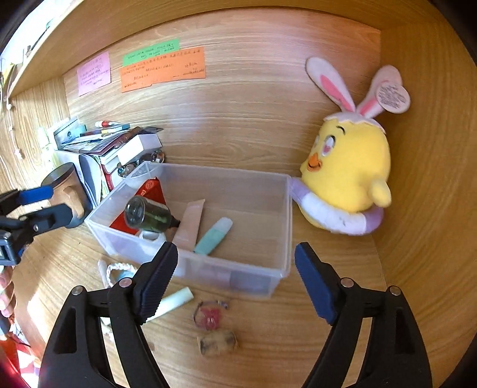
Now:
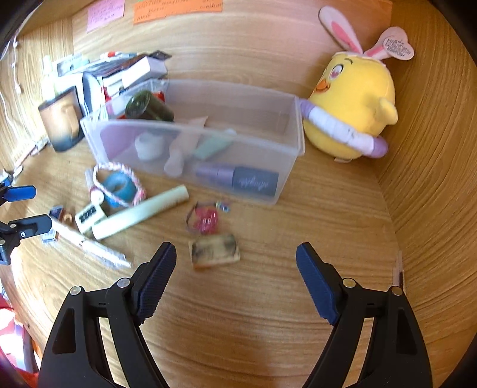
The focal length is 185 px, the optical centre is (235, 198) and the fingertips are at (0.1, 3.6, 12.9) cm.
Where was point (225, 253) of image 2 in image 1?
[227, 346]
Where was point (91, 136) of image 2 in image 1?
[97, 233]
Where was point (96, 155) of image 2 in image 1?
[105, 247]
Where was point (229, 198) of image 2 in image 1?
[228, 296]
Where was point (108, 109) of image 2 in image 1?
[109, 206]
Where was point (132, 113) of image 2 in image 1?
[131, 220]
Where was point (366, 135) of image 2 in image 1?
[359, 217]
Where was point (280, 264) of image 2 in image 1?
[274, 349]
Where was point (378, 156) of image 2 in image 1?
[371, 231]
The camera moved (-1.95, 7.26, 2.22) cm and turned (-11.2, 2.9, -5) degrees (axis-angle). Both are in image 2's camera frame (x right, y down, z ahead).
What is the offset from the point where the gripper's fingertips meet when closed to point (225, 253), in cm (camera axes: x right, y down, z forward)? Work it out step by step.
Same point in image 1: (227, 346)
Lens distortion: too large to triangulate
Depth by eye: about 14.2 cm
Right of the camera: about -0.8 cm
Down from the camera: about 4.4 cm
From the fingertips = (right, down, depth) - fingertips = (-0.8, 4.4, 14.2) - (0.1, 3.6, 12.9) = (-0.9, 0.8, 1.3) cm
Between the fingers? maybe
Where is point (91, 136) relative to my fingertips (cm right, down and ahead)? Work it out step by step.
Same point in image 1: (97, 233)
Lens distortion: too large to triangulate
Depth by eye: about 17.4 cm
Right of the camera: about -18.3 cm
Down from the camera: about -7.9 cm
From the fingertips = (right, down, depth) - fingertips = (-18.3, -7.9, 17.4) - (0.1, 3.6, 12.9) = (-18.4, -11.5, 4.5) cm
Between the fingers? no
